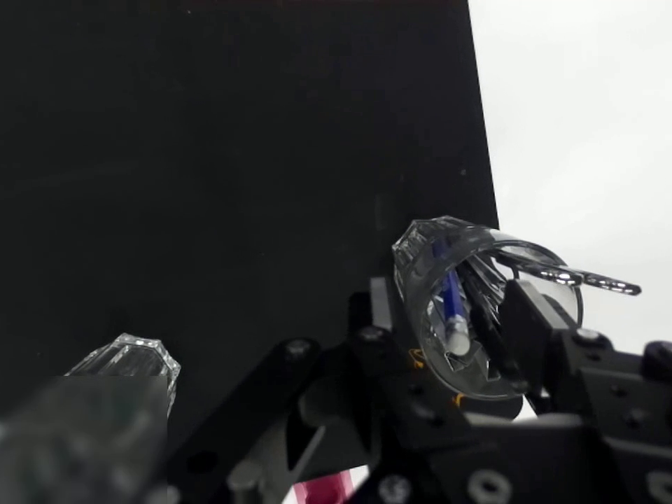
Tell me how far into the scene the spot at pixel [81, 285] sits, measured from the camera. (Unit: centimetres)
around 34.7 centimetres

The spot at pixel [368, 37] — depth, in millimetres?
around 319 millimetres

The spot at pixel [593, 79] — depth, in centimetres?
around 33.6 centimetres

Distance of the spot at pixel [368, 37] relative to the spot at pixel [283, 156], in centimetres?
around 9.2 centimetres

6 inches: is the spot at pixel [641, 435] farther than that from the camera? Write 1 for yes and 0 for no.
0

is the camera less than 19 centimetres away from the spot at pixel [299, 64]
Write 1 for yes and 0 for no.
0

